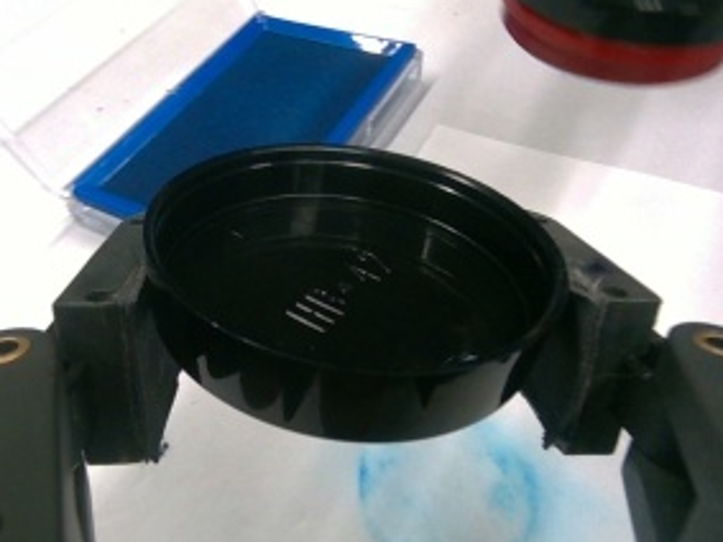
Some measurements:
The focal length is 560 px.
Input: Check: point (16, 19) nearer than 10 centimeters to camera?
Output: no
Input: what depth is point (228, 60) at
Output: 24.8 centimeters
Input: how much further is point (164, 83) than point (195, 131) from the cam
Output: 4.7 centimeters
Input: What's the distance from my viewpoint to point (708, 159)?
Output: 21.7 centimeters
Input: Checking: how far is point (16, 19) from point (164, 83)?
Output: 13.8 centimeters
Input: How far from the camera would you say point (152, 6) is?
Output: 31.7 centimeters
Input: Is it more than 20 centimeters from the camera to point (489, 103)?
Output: yes
